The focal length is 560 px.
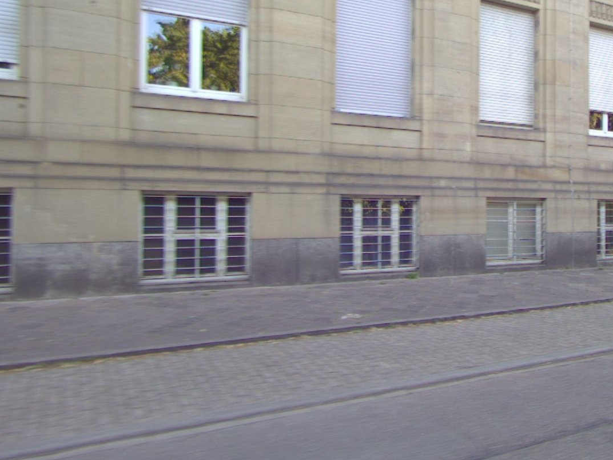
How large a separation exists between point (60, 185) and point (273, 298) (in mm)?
3379

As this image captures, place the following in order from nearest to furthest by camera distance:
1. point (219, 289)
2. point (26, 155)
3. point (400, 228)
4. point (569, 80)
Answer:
point (26, 155), point (219, 289), point (400, 228), point (569, 80)

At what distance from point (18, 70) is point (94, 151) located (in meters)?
1.45

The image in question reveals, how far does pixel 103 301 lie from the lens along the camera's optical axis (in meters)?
8.58

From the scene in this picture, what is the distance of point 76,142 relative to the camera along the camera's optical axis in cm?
889

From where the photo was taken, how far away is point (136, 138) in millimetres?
9316

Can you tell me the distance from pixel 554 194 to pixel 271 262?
6.60 metres

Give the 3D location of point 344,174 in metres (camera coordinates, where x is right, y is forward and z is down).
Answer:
(0.70, 10.25, -0.97)

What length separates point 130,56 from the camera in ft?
30.1

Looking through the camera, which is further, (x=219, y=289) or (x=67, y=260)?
(x=219, y=289)

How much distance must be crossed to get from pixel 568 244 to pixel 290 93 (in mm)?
7143

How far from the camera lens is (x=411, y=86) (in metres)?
11.0

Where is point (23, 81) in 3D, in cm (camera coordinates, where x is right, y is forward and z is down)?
(-393, 870, -204)

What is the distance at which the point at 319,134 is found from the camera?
33.3 feet

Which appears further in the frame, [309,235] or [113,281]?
[309,235]

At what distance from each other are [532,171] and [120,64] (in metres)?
8.32

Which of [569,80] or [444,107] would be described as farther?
[569,80]

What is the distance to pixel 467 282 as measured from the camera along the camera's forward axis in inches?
387

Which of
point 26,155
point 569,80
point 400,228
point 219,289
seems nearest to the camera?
point 26,155

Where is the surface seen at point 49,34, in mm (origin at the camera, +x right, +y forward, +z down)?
(-3632, 8744, -2713)

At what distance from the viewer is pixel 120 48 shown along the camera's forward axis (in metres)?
9.09

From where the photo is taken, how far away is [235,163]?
963 cm

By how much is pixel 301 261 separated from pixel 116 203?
3039mm
